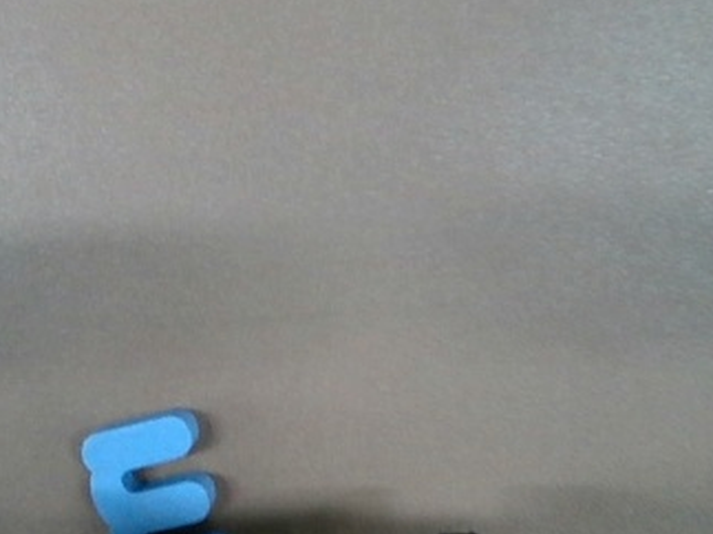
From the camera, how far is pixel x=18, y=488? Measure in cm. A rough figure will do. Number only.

18

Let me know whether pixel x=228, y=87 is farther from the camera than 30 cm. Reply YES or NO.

NO

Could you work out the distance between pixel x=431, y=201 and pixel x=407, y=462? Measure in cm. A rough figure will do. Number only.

5

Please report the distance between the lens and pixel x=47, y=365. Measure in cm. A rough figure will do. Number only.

18

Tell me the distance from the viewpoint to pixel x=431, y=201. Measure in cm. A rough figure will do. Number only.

18

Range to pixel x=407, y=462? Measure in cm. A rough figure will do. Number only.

18

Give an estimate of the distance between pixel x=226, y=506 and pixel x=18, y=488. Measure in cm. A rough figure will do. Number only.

5

